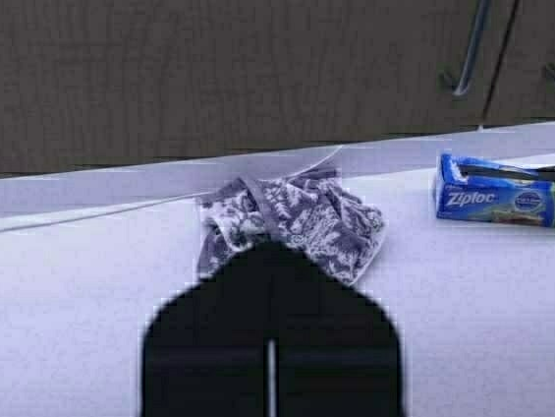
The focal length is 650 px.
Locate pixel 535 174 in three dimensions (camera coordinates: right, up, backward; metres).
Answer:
(0.327, 0.043, -0.827)

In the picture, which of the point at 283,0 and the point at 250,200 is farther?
the point at 250,200

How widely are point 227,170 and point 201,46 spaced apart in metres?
0.466

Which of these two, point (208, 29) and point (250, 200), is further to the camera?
point (250, 200)

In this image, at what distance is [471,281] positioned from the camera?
30.30 inches

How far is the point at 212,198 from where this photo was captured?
0.856 meters

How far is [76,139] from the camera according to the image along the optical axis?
0.409 m

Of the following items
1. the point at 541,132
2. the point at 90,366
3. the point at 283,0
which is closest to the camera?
the point at 283,0

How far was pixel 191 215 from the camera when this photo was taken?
84.6 centimetres

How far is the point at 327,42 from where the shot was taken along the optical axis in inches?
15.93

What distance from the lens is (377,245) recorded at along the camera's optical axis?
786 mm

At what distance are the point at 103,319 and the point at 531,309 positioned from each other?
1.584 ft

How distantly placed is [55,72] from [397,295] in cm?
49.1

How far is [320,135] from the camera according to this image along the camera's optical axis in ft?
1.473

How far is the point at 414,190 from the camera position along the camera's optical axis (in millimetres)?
893

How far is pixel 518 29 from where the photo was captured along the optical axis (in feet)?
1.411

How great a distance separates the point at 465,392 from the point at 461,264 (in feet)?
0.604

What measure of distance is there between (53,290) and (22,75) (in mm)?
425

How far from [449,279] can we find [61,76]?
53.4 cm

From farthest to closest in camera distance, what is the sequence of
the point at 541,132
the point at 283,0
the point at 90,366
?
the point at 541,132
the point at 90,366
the point at 283,0

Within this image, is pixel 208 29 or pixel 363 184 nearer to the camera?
pixel 208 29

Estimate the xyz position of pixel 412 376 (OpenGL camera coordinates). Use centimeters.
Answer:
(13.9, -17.3, -66.6)

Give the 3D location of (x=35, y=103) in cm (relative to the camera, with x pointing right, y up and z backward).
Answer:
(-14.2, 6.2, -38.8)
